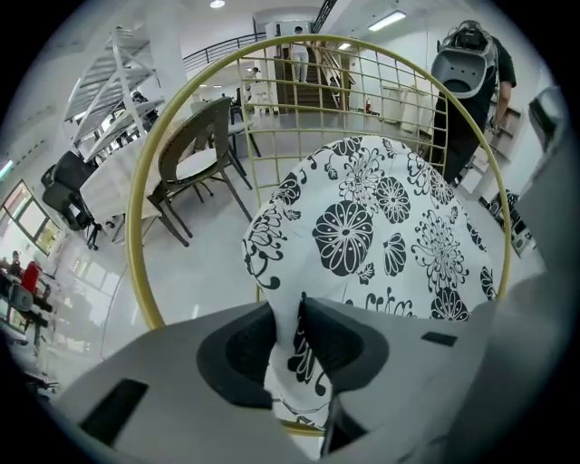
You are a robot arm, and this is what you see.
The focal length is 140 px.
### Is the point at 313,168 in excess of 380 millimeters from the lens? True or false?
false

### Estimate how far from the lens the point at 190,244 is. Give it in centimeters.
~74 centimeters

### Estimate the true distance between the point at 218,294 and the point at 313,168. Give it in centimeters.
~64 centimeters

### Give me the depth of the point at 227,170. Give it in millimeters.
~1322 millimeters

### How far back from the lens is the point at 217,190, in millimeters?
~1077 millimeters

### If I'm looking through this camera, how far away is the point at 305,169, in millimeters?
~171 millimeters

